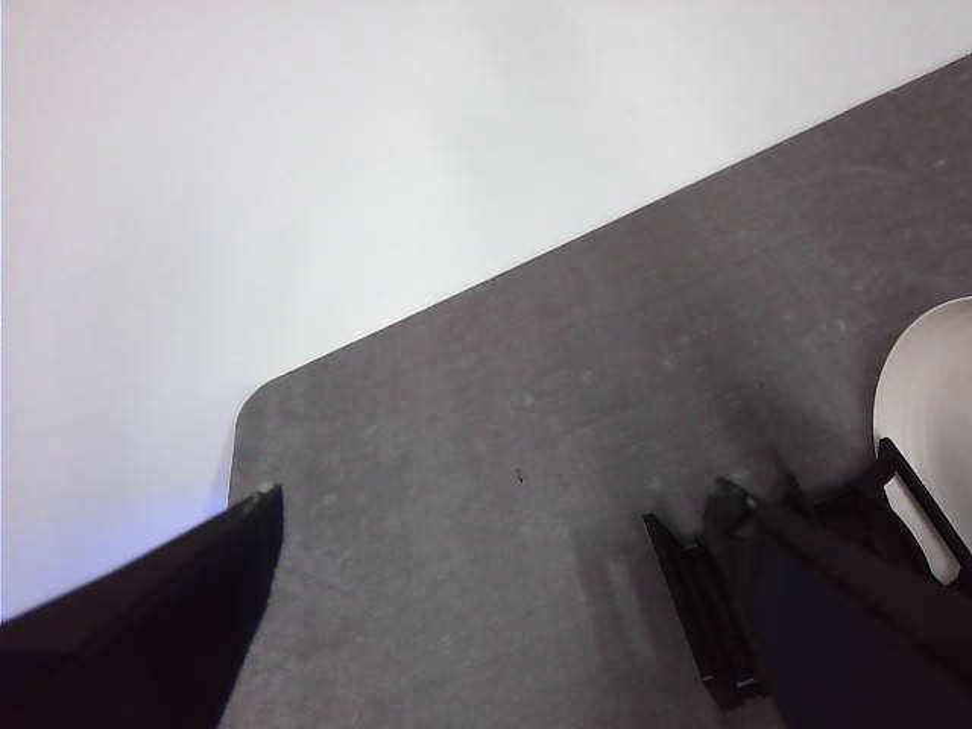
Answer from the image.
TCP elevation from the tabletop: 0.438 metres.
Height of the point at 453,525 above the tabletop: 0.000 metres.
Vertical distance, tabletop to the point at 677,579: 0.070 metres.
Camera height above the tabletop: 0.549 metres.
